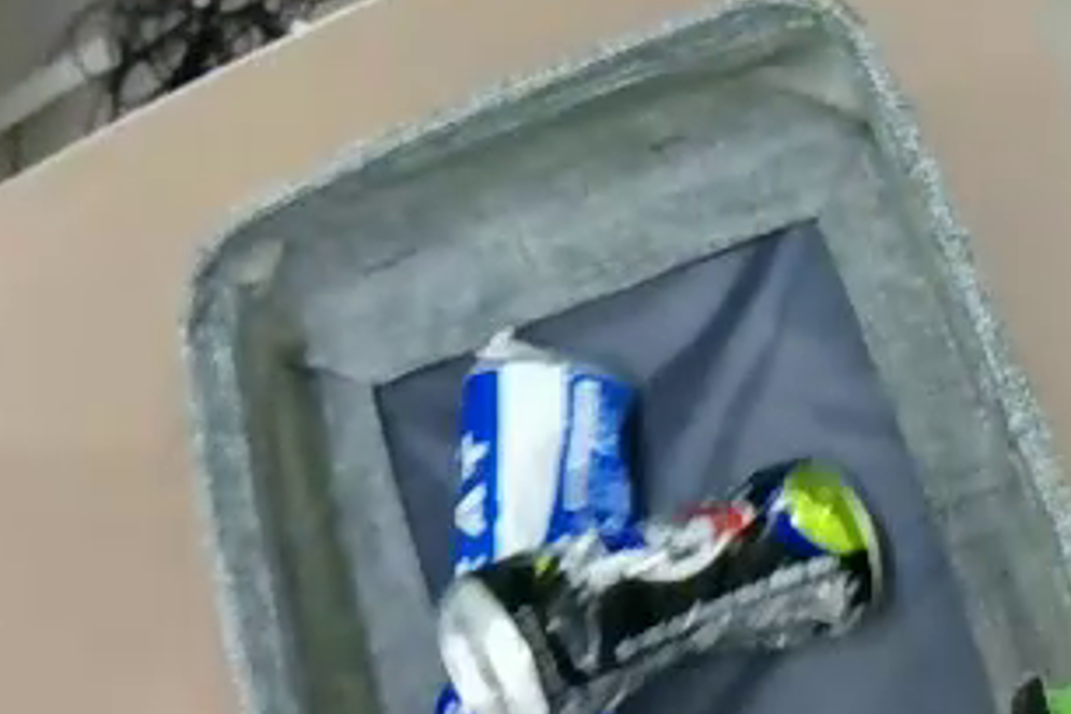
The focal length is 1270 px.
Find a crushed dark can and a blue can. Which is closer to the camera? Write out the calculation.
Crushed dark can: pixel (554, 631), depth ~ 31.6 cm
Blue can: pixel (544, 428), depth ~ 35.6 cm
Depths: 31.6 < 35.6
Closer: crushed dark can
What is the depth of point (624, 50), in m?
0.348
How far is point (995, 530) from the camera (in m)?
0.358
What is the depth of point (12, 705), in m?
0.445
